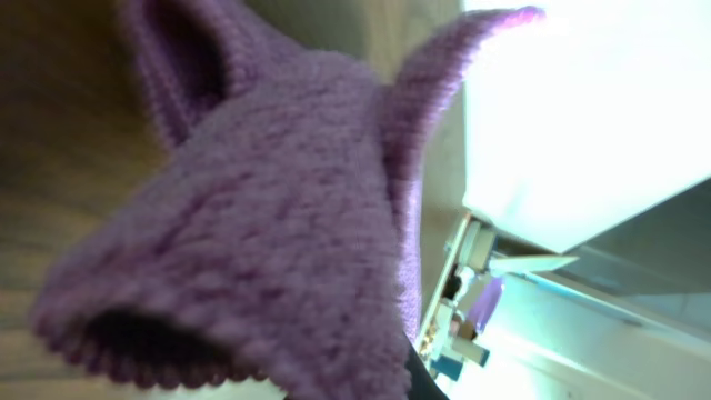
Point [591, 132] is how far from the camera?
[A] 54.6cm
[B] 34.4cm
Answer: A
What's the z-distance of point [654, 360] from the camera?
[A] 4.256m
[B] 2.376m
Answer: B
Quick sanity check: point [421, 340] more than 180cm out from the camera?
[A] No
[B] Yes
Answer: A
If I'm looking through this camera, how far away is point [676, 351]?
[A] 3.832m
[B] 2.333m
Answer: B
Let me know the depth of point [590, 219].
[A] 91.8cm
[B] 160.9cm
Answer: A
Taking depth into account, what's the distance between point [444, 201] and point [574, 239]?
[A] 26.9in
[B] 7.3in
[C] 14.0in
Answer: A
